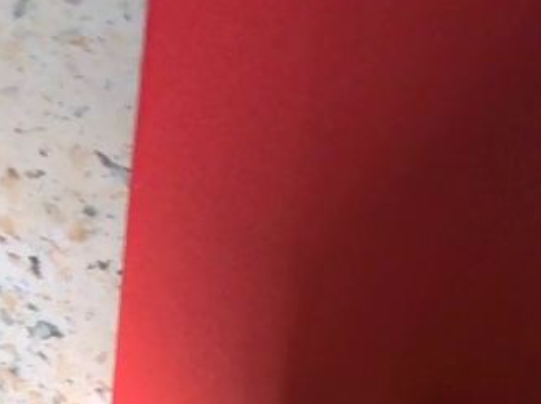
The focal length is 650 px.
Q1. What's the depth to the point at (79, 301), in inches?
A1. 4.0 in.

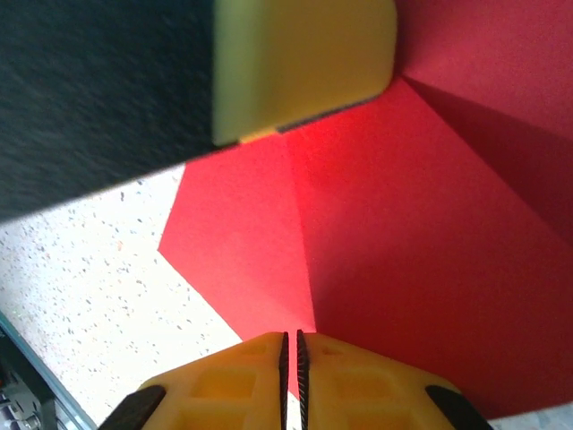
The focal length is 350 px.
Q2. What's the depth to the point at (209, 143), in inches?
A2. 1.5 in.

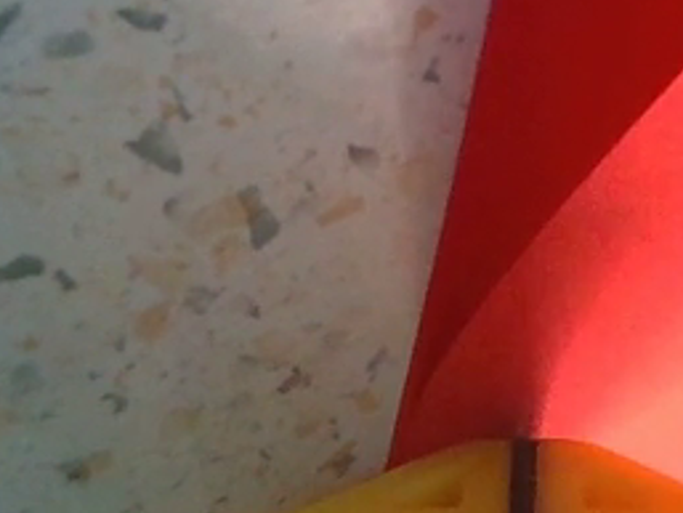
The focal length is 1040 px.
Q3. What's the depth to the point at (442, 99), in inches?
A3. 2.8 in.

